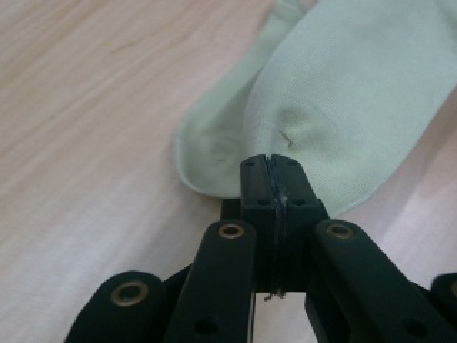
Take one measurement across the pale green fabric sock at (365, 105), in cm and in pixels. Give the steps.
True size ~ 7.2 cm
Edges: (292, 27), (409, 151)
Size in the image = sqrt((409 - 292)**2 + (151 - 27)**2) = 170 px
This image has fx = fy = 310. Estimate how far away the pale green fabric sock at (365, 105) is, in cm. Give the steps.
Depth = focal length * true size / size in the image = 310 * 7.2 / 170 = 13.1 cm
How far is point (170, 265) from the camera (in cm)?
17.1
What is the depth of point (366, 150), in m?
0.12
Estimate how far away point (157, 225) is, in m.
0.18
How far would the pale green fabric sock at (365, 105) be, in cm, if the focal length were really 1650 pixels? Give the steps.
Depth = focal length * true size / size in the image = 1650 * 7.2 / 170 = 69.9 cm
